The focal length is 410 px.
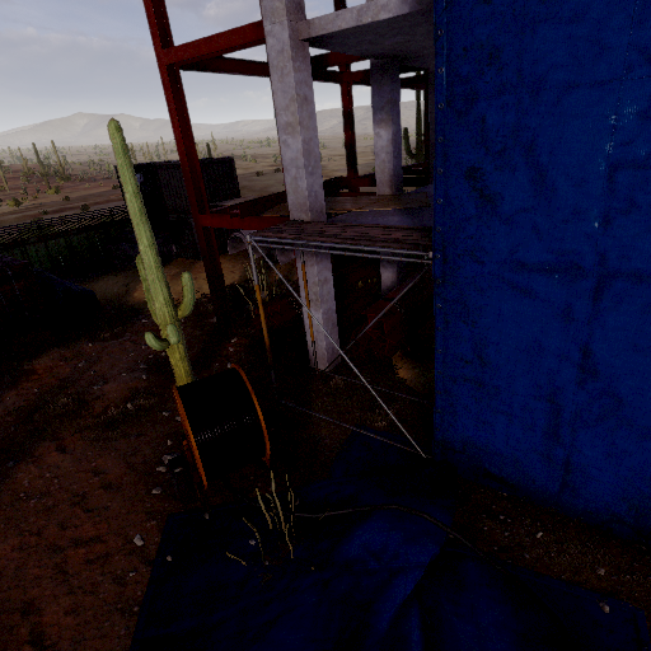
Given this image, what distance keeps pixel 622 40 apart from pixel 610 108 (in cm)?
60

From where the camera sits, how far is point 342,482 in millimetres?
7125

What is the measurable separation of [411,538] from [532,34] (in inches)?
252

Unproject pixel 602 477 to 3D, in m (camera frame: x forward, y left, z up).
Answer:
(5.59, -3.93, -2.14)

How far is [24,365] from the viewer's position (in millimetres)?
12636

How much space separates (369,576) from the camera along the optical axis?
18.4 feet

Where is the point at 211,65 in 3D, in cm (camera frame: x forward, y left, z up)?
(1123, 311, 723)

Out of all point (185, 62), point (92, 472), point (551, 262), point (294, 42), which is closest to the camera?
point (551, 262)

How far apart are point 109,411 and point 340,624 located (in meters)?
7.21

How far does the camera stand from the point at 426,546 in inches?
224

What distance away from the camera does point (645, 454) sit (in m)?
5.10

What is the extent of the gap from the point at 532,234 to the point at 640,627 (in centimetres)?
489

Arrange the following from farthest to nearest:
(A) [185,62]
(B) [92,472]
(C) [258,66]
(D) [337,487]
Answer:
1. (C) [258,66]
2. (A) [185,62]
3. (B) [92,472]
4. (D) [337,487]

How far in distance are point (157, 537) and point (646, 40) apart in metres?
9.06

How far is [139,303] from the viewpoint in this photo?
1710cm

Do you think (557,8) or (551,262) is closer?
(557,8)

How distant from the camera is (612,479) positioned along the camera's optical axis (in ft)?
18.1

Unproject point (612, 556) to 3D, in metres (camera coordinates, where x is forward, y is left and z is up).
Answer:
(5.59, -4.05, -3.24)

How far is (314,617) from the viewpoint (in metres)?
5.43

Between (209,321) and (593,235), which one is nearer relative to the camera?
(593,235)

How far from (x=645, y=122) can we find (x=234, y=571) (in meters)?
7.59

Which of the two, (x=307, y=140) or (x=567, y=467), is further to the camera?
(x=307, y=140)

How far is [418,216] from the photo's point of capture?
9414 millimetres
